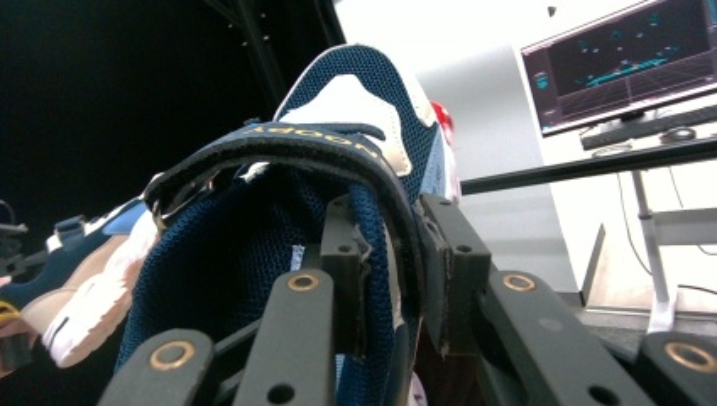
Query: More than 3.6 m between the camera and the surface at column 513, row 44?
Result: No.
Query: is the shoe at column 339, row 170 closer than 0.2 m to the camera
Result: Yes.
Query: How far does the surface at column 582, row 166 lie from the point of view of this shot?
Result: 0.92 m.
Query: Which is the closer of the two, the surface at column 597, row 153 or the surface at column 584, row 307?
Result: The surface at column 597, row 153.
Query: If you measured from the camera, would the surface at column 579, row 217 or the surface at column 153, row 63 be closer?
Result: The surface at column 153, row 63.
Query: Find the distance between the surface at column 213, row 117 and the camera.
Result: 1.39 m.
